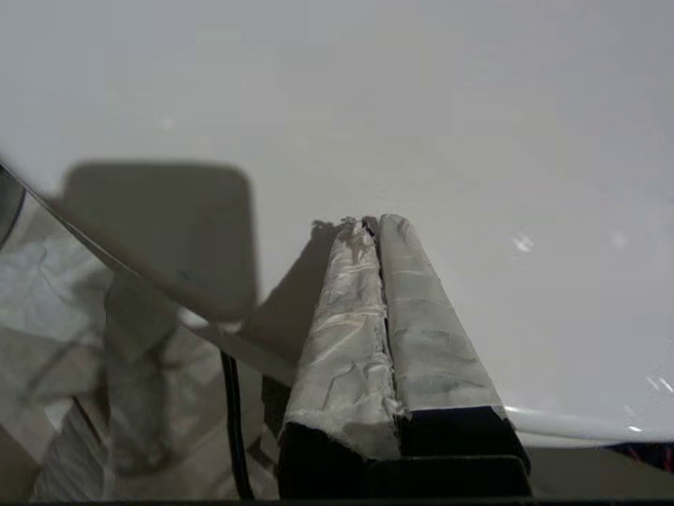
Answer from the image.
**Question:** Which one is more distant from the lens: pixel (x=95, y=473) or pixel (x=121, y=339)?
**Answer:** My answer is pixel (x=121, y=339).

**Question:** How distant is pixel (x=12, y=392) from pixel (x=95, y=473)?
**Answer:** 201 mm or so.

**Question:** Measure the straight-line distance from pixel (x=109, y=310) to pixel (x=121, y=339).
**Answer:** 49 mm or so.

